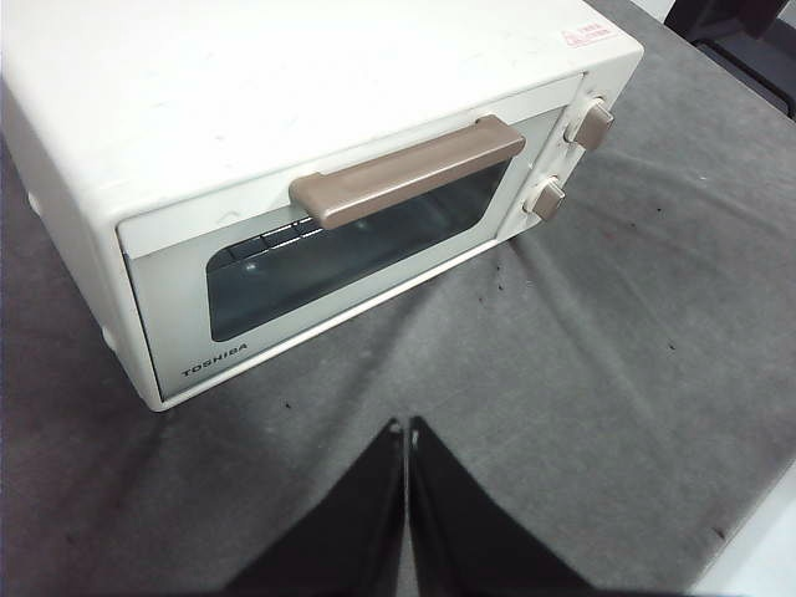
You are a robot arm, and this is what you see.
* **lateral move to align with the handle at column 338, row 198:** left 0.033 m
* **the handle vert. offset from the tool axis, wrist cam:** up 0.023 m
* **forward end effector travel left to the handle:** 0.157 m
